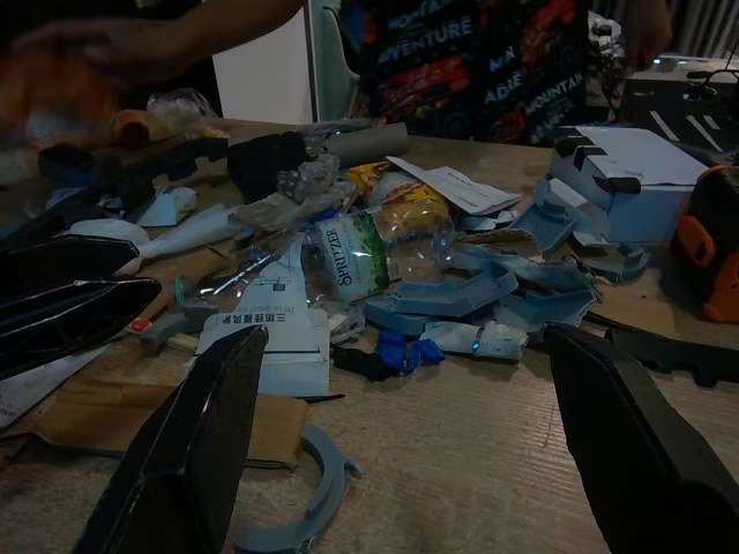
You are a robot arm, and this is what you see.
Input: Check whether the distance from the camera to the point at (86, 285) exceeds 3.2 inches.
Output: yes
Input: The bottle at (370, 253) and the point at (179, 464): distance?
Output: 10.2 inches
Input: What distance is there between the point at (669, 346) and the point at (385, 534)?
Output: 8.1 inches
Input: The bottle at (370, 253) — depth?
Output: 12.5 inches
Input: The point at (385, 534): more than 12 inches from the lens or not?
Output: no
